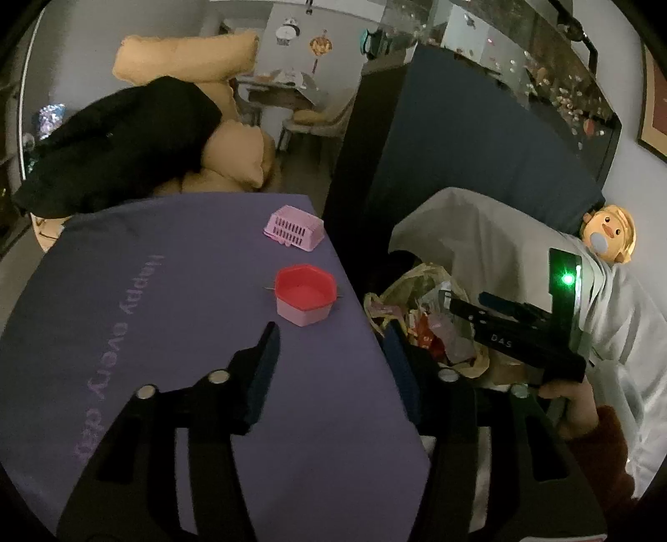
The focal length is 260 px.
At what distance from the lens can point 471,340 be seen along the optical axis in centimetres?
33.3

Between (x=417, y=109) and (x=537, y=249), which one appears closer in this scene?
(x=537, y=249)

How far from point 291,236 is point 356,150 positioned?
1.355ft

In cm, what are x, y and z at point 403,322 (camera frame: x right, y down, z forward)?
(10.5, 8.1, 35.6)

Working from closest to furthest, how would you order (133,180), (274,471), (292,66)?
(274,471) → (133,180) → (292,66)

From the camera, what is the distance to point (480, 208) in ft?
1.304

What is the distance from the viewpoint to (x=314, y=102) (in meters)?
2.092

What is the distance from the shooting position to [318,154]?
2.704 metres

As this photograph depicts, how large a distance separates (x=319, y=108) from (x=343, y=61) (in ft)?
6.736

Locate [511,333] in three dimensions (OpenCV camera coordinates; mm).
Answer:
(153, 57, 173)

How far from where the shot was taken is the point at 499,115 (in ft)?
1.284

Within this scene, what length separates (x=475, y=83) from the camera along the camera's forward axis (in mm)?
349

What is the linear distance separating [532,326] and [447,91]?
433 millimetres

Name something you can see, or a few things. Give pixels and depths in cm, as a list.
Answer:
- purple table (166, 334): 21.5 cm
- red-rimmed cup (305, 294): 27.1 cm

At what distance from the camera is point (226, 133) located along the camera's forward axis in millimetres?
586

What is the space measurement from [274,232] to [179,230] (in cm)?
15.6

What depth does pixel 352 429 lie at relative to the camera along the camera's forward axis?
7.24 inches

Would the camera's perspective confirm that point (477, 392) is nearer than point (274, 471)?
Yes
